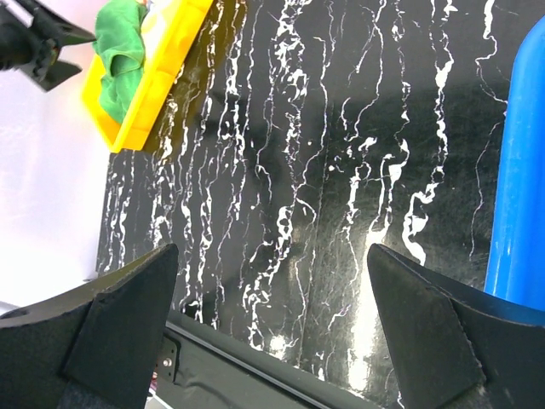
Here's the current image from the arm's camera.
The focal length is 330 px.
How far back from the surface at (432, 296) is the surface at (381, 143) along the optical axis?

287 mm

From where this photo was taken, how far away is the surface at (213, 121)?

562 mm

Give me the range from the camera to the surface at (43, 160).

724 mm

